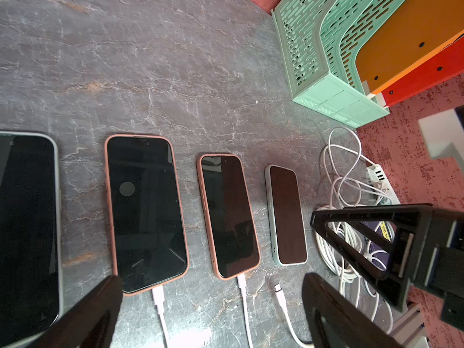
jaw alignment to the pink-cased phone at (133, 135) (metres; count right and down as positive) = -0.088, -0.023
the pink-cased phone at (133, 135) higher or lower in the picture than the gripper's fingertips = higher
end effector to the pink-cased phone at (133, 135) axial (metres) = 0.151
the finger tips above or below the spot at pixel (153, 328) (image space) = above
